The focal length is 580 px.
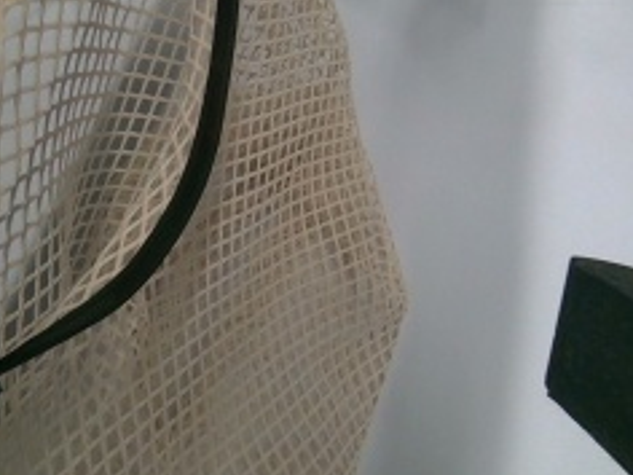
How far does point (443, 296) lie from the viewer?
24.7 centimetres

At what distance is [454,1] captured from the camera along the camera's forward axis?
328mm

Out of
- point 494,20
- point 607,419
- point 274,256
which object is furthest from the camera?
point 494,20

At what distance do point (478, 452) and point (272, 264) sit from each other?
10.4 cm

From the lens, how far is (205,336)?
0.756ft

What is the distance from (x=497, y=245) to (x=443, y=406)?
71 millimetres

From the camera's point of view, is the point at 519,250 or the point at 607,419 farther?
the point at 519,250

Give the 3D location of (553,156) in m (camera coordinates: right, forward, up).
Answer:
(0.100, 0.270, 0.034)

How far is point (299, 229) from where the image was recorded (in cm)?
25.5

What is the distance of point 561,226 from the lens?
0.254 metres

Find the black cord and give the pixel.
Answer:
(178, 213)

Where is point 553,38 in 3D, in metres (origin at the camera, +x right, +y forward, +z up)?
(0.111, 0.302, 0.095)

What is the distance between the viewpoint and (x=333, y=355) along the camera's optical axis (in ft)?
0.781

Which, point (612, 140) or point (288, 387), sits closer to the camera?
point (288, 387)

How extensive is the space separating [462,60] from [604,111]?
0.069m

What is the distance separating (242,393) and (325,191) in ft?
0.300

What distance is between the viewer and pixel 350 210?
0.257 m

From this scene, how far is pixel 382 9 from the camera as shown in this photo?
336 mm
